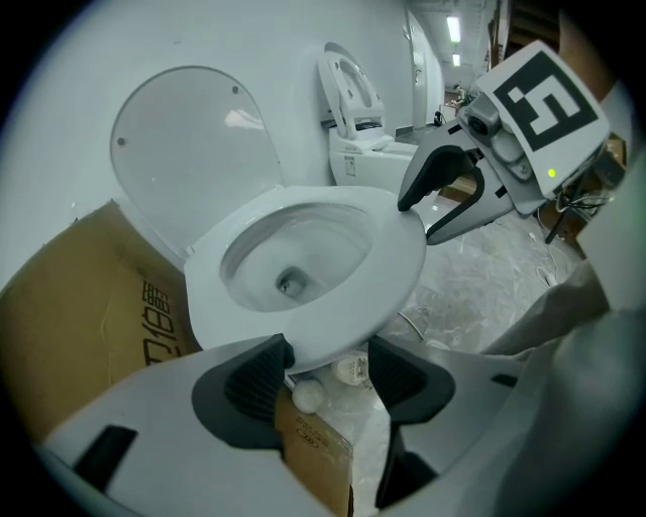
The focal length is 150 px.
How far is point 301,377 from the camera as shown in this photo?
412 mm

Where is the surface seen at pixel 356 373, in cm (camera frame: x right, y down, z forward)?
(9.1, 33.0, 37.4)

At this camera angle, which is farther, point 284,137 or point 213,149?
point 284,137

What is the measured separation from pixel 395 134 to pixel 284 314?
2.110 meters

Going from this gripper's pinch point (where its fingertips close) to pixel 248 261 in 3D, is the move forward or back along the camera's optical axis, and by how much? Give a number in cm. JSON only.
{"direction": "forward", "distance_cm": 27.0}

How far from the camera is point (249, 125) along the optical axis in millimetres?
282

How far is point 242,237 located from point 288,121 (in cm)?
62.4

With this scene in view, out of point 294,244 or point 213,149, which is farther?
point 294,244

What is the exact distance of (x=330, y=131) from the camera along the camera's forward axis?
669mm

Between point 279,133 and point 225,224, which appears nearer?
point 225,224

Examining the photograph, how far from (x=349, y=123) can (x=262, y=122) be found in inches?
18.11

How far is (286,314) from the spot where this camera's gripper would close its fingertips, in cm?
3.9

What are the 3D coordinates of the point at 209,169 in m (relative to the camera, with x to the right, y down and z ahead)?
(-0.259, -0.201, 0.263)

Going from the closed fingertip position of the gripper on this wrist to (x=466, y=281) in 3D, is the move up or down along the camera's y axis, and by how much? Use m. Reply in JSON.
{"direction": "down", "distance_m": 0.054}

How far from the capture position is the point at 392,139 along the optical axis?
0.762 metres

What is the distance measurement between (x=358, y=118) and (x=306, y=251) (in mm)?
706

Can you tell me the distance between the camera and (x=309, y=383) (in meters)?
0.376

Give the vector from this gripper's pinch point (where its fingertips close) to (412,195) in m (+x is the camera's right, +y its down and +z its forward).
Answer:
(0.093, -0.127, 0.046)

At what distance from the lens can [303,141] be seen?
65.8 cm

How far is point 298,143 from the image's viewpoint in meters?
0.645

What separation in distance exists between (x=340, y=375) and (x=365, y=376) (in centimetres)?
7.3

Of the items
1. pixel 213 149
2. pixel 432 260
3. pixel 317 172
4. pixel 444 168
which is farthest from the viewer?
pixel 317 172

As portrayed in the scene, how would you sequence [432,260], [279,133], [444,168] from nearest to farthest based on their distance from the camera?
[444,168]
[279,133]
[432,260]

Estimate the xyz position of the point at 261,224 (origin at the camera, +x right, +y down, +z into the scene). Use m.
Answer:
(-0.155, -0.084, 0.354)

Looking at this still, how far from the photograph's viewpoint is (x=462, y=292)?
54.6 cm

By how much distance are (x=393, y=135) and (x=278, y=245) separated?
73.28 inches

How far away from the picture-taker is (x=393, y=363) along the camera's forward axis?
62 millimetres
